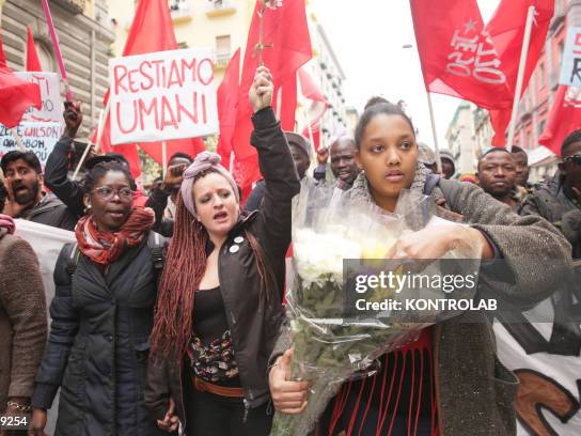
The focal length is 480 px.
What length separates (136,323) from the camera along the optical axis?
8.72 feet

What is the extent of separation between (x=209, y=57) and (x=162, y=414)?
3.59 m

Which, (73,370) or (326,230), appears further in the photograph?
(73,370)

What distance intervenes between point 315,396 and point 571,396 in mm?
1382

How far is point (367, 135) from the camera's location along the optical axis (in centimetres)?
176

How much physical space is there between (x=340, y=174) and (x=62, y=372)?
312 cm

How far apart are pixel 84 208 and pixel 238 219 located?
2.15 metres

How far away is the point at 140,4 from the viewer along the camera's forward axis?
5789mm

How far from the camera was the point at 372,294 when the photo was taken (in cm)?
128

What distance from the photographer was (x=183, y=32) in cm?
3399

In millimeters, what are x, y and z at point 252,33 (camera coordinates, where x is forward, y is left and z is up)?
(5264, 416, 2020)

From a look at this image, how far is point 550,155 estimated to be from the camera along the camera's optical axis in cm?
1166

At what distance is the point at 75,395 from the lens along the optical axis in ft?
8.57

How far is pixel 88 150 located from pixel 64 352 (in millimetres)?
2522

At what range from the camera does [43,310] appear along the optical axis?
2.79 metres

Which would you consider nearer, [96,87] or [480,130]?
[96,87]

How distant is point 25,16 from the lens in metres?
13.2

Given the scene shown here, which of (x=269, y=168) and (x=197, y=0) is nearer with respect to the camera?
(x=269, y=168)

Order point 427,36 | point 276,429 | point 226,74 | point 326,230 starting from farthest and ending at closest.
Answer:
point 226,74
point 427,36
point 276,429
point 326,230

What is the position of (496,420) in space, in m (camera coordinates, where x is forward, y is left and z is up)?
(1.54, -0.66, -0.65)

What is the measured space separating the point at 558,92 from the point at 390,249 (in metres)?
5.13

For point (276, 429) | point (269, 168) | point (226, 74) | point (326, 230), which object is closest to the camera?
point (326, 230)

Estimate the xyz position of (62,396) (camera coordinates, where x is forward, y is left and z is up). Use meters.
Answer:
(2.67, 1.28, -1.00)
